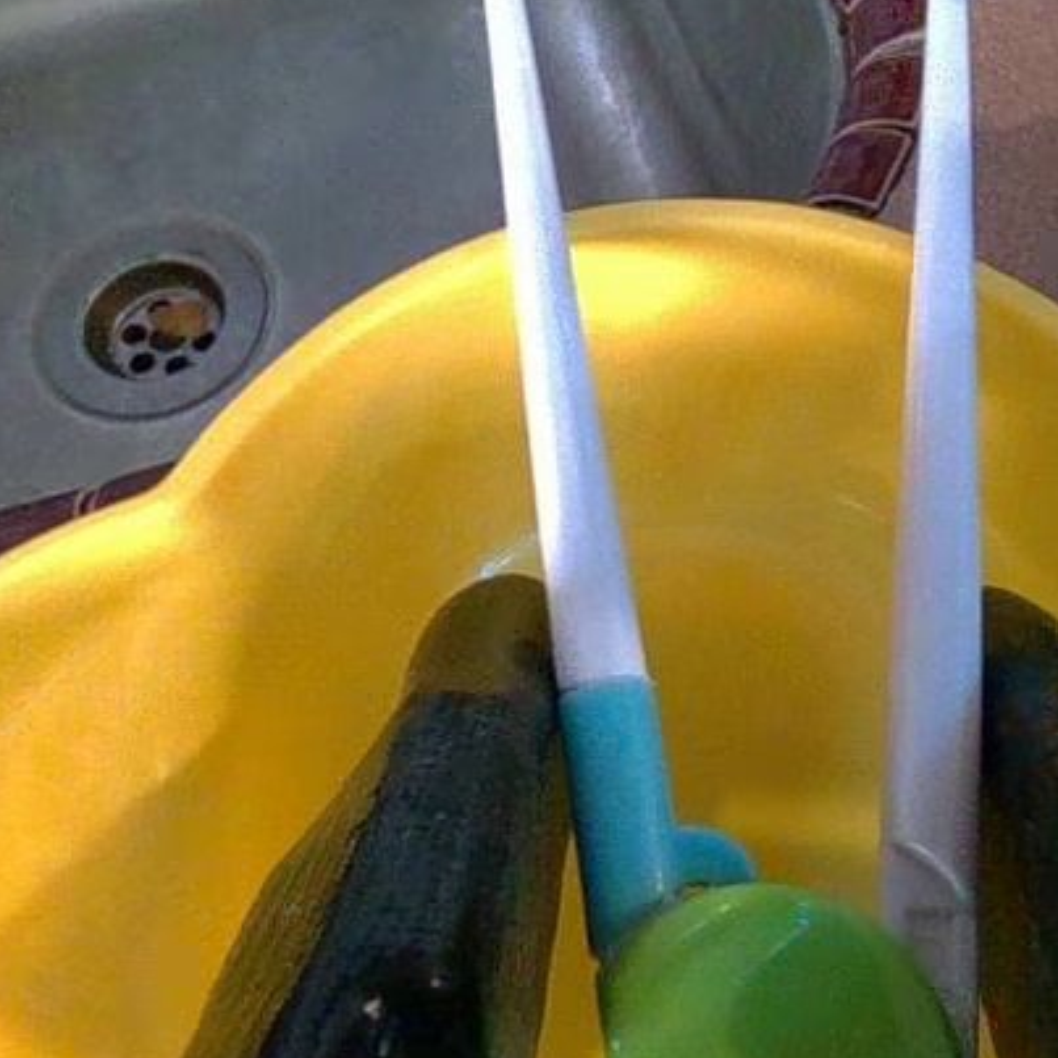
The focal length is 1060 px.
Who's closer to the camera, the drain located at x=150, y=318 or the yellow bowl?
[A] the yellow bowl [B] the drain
[A] the yellow bowl
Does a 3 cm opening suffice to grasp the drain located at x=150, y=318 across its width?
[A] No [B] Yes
[A] No
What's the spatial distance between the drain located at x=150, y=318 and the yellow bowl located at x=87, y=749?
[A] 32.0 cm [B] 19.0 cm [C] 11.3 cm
[A] 32.0 cm
